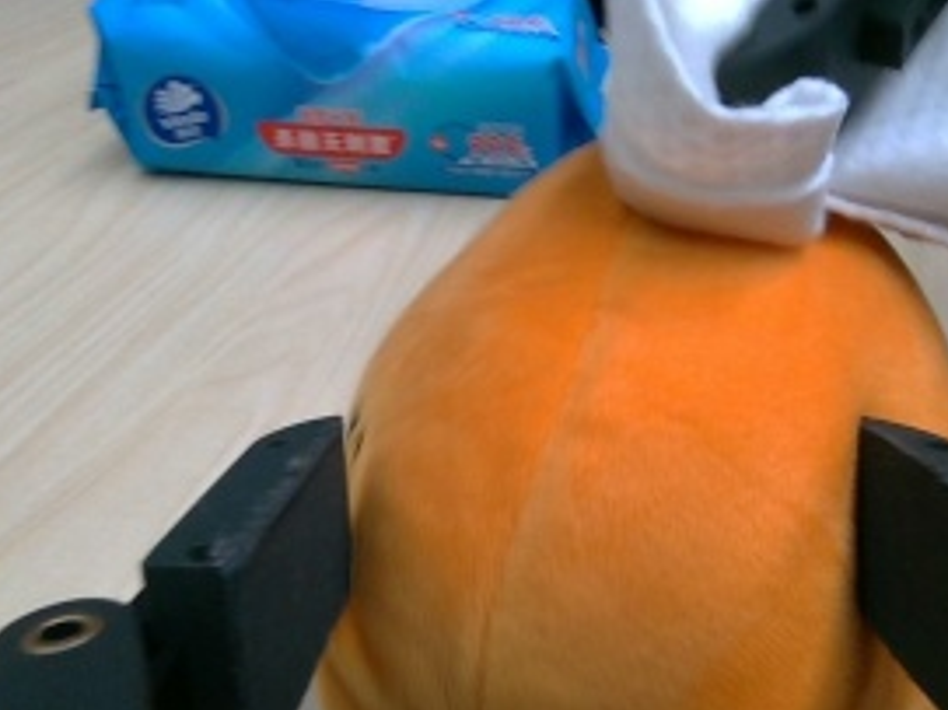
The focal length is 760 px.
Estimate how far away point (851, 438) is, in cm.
9.0
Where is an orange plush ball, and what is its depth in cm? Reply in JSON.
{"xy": [606, 669], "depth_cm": 7.6}
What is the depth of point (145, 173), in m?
0.336
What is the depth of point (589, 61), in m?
0.335
